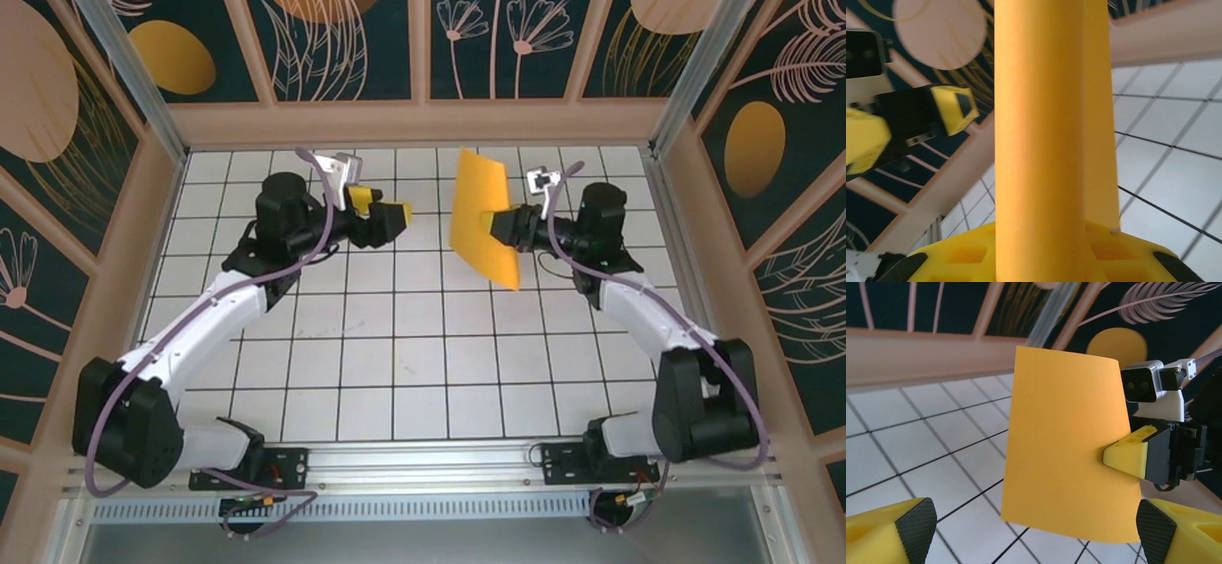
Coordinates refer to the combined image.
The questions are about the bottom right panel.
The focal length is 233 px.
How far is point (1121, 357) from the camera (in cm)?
69.1
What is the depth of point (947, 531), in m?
0.348
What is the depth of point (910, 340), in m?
0.492
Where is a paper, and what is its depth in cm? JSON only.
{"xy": [1065, 441], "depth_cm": 22.3}
